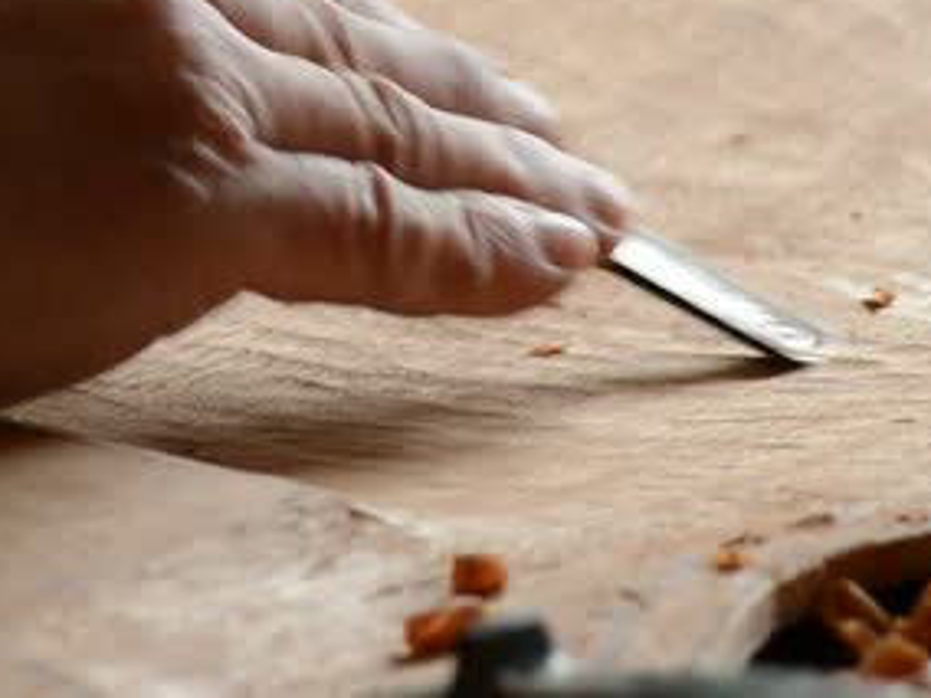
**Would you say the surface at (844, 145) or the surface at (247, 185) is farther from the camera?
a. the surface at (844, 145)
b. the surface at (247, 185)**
a.

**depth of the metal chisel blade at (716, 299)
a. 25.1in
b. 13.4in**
a.

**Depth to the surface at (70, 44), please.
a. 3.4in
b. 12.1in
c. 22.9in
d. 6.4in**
c.

